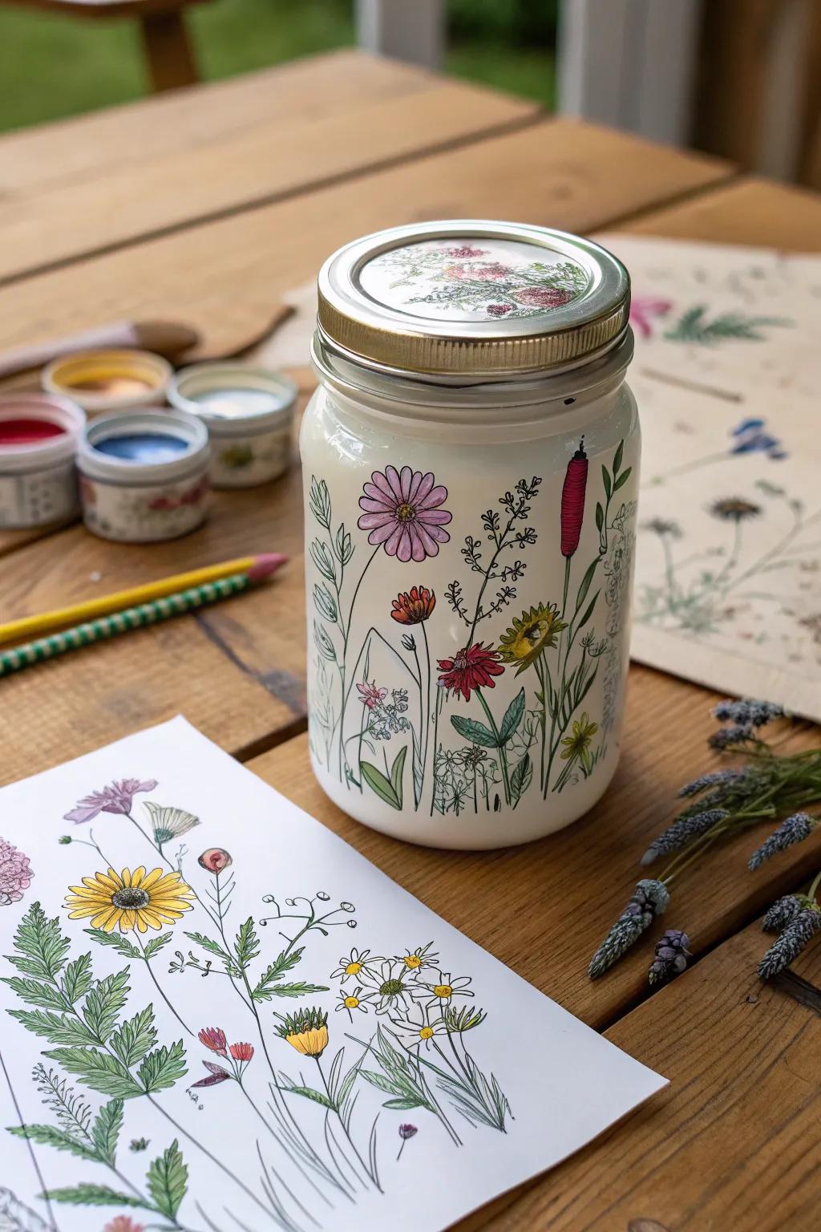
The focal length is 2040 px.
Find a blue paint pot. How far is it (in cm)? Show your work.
Position in the image: (144, 475)
Opposite edges: (94, 532), (195, 416)
Apparent span = √((195 - 94)² + (532 - 416)²) = 154 px
Real span ≈ 5.4 cm
Depth = focal length · real span / apparent span = 2040 · 5.4 / 154 = 71.5 cm
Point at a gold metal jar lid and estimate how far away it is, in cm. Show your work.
Position in the image: (471, 298)
Opposite edges: (319, 298), (629, 298)
Apparent span = 629 - 319 = 310 px
Real span ≈ 7.9 cm
Depth = focal length · real span / apparent span = 2040 · 7.9 / 310 = 52.0 cm
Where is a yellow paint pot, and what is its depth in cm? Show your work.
Position in the image: (108, 379)
Opposite edges: (41, 378), (170, 378)
Apparent span = 170 - 41 = 129 px
Real span ≈ 5.0 cm
Depth = focal length · real span / apparent span = 2040 · 5.0 / 129 = 79.1 cm
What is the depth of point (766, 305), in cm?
90.6
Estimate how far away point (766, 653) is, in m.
0.662
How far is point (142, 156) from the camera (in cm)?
106.5
